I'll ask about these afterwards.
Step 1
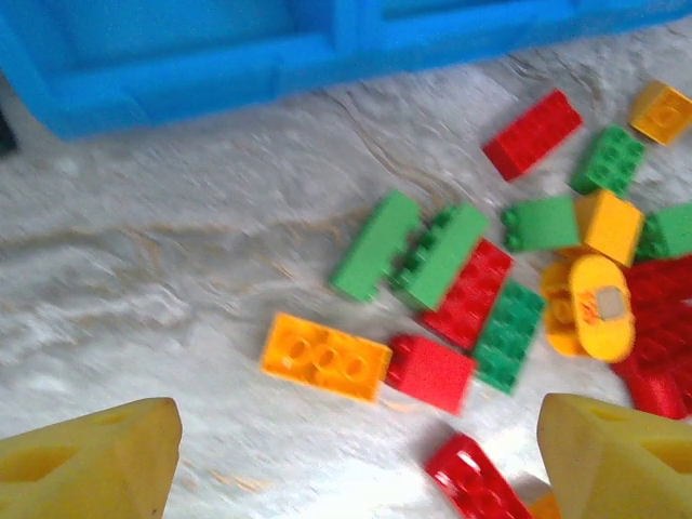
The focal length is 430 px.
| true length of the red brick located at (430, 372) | 0.044 m |
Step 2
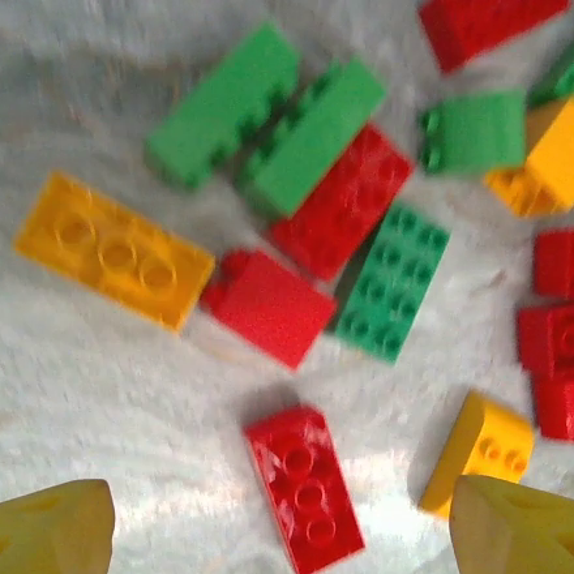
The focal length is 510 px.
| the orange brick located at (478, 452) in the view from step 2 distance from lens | 0.234 m |
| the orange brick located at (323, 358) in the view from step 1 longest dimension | 0.067 m |
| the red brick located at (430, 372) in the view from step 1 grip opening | 0.031 m |
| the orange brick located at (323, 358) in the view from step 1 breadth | 0.031 m |
